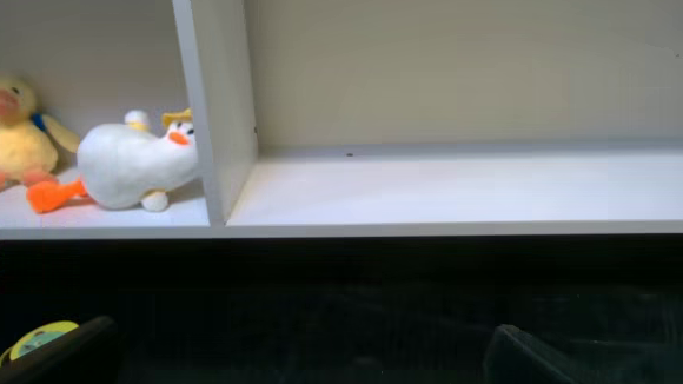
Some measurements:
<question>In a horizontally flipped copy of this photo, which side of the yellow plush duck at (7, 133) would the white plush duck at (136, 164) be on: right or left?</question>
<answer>left</answer>
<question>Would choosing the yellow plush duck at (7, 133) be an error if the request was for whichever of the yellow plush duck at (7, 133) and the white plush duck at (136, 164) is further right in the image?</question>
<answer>yes</answer>
